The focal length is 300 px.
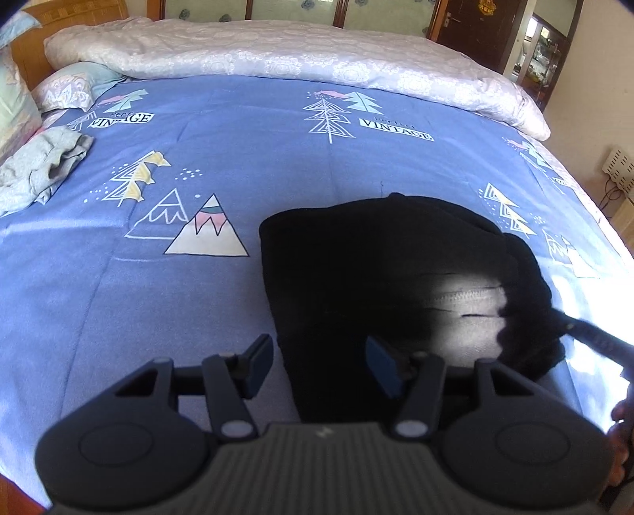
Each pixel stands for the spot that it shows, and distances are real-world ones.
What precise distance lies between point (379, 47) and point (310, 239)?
100.1 centimetres

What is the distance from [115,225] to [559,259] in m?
0.636

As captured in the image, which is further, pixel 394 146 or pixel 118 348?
pixel 394 146

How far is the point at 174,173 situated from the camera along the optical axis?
1.129 feet

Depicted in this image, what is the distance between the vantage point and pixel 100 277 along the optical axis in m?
0.230

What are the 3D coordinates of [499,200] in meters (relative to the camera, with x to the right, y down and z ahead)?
(0.309, -0.127, 0.443)

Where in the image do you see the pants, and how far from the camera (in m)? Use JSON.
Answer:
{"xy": [377, 258], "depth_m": 0.224}

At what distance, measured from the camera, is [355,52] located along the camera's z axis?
71.1cm

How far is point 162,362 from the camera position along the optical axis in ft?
0.285

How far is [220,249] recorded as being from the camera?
279 millimetres

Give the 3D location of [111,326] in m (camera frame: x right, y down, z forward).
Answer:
(-0.183, 0.046, 0.203)

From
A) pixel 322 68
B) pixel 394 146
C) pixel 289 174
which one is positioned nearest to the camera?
pixel 289 174

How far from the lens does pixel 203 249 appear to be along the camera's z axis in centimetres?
27.5

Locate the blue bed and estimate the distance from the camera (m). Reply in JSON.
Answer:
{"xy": [198, 317], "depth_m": 0.228}

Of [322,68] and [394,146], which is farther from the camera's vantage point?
[322,68]

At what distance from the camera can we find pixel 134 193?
30.7 cm

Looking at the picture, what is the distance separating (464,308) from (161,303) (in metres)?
0.245

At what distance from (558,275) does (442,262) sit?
11.67 inches

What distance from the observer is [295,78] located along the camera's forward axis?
2.183 feet
